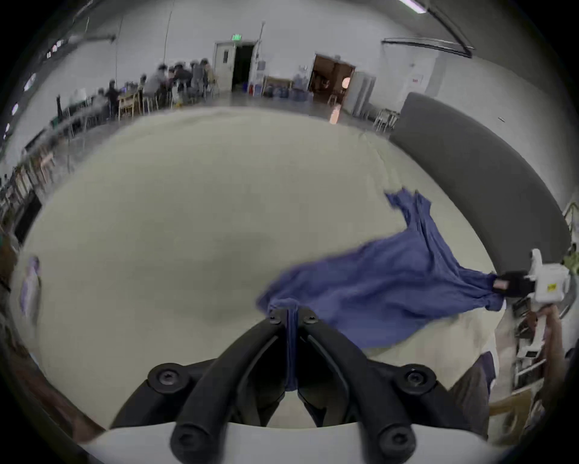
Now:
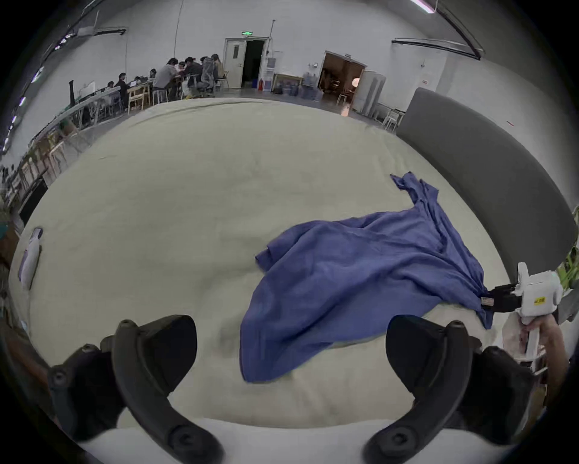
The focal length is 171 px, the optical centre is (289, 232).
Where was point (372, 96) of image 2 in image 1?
[363, 96]
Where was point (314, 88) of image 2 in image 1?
[305, 90]
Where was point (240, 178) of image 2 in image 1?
[236, 210]
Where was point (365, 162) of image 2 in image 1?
[359, 179]
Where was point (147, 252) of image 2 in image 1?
[154, 294]
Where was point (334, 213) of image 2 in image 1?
[330, 242]
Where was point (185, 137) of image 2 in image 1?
[177, 159]
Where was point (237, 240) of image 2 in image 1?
[239, 279]
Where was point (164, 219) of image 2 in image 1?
[166, 258]
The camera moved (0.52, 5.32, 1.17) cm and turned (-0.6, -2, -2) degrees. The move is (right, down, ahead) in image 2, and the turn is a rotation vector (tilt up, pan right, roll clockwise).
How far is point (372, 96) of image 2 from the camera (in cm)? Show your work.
Same point in image 1: (363, 96)
Lens distortion: too large to triangulate
Depth ≈ 430.9 cm
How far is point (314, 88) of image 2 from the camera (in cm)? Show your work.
Same point in image 1: (305, 90)
Lens distortion: too large to triangulate
Depth ≈ 440.6 cm
